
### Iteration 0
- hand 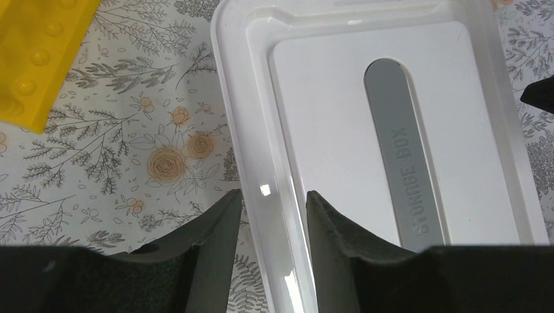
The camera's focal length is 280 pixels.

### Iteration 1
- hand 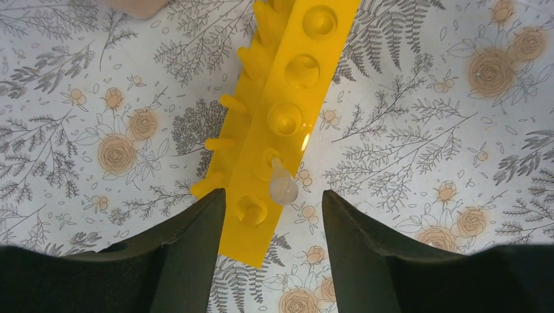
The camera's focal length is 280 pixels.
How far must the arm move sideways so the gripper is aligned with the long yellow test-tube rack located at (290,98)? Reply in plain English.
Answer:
That's 10mm to the right.
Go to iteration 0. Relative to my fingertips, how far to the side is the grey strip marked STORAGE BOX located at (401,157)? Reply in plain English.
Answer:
Something like 83mm to the right.
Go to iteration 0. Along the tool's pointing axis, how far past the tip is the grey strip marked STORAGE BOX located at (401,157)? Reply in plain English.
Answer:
38mm ahead.
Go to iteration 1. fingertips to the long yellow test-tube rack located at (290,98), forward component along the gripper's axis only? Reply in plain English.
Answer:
The long yellow test-tube rack located at (290,98): 62mm.
